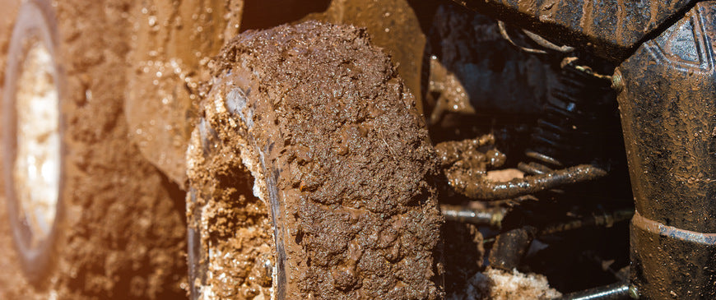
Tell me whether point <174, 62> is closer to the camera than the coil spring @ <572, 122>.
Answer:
no
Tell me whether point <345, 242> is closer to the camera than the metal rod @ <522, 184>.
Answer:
yes
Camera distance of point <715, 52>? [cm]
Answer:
55.9 centimetres
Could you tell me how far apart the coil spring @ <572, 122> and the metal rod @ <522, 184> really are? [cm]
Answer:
12.6 centimetres
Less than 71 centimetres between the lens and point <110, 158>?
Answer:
no
